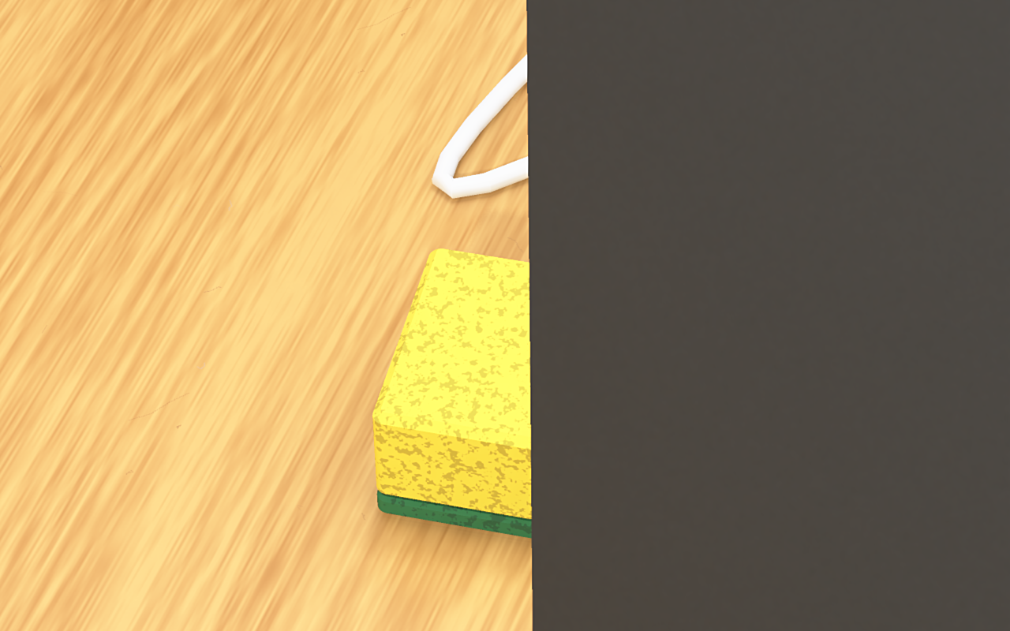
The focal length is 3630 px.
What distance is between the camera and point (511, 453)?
0.84 m

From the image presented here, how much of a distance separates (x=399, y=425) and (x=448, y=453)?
13 mm

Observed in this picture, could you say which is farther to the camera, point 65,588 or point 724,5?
point 65,588

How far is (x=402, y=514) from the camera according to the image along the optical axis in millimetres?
869

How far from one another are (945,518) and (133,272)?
439mm

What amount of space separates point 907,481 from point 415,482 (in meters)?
0.34

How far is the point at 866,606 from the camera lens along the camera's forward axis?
0.55 m

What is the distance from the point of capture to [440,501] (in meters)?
0.86

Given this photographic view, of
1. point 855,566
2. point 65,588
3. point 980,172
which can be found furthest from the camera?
point 65,588

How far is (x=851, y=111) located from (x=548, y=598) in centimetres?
18.5

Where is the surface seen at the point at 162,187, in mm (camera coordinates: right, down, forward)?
(-90, -34, 950)

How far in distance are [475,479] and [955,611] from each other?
0.33m

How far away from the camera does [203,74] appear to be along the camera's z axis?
3.218 feet

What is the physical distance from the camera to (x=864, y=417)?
52.8 centimetres

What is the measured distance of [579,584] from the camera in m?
0.64

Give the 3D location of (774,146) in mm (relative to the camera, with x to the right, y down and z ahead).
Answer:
(38, -24, 515)

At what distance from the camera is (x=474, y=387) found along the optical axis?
33.54 inches

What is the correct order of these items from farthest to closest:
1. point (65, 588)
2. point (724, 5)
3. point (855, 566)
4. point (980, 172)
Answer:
point (65, 588)
point (855, 566)
point (724, 5)
point (980, 172)

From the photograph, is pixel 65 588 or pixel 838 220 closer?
pixel 838 220

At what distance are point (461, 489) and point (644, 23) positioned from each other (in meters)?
0.34

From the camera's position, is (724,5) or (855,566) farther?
(855,566)

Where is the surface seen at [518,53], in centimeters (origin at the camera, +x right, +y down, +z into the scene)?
(0.4, -7.1, 98.5)

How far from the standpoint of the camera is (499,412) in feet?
2.78
